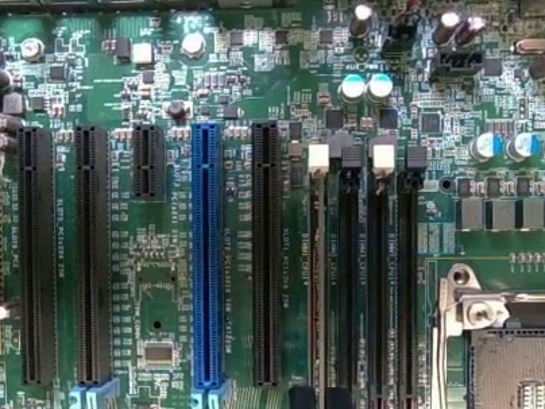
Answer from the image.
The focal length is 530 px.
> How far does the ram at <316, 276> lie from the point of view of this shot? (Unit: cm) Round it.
It's about 18 cm away.
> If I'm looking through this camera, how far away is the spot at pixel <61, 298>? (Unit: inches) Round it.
Maybe 7 in.
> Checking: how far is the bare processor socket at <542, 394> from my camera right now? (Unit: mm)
I'd estimate 179 mm.
